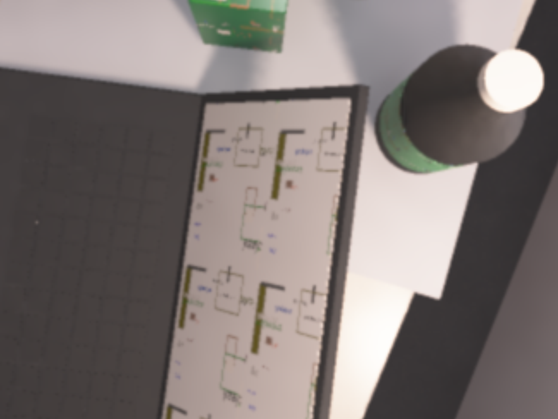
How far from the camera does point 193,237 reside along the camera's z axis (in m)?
0.754

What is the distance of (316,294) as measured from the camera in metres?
0.615

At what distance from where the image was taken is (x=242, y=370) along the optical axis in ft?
2.217

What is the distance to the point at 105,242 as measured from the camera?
76.8 centimetres

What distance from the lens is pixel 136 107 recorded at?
0.769 metres

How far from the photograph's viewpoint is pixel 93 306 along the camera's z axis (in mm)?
768

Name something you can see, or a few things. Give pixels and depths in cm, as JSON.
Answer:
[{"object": "laptop", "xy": [117, 311], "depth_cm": 76.8}]

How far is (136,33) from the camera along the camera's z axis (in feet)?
2.562

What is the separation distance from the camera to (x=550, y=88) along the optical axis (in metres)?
1.697
